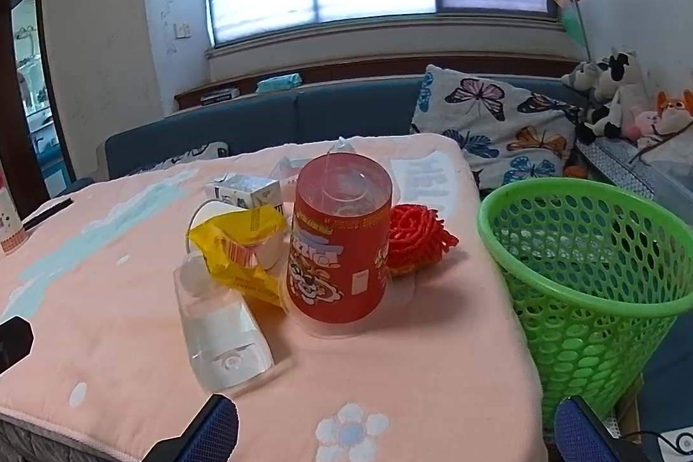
**Which side of the yellow wrapper do I nudge, right or left, so it ends up closer to the middle of the image?
(A) left (B) right**
(A) left

**Hooking the yellow wrapper and towing it leftward across the picture would take it which way, toward the centre or away from the centre?
(A) toward the centre (B) away from the centre**
(B) away from the centre

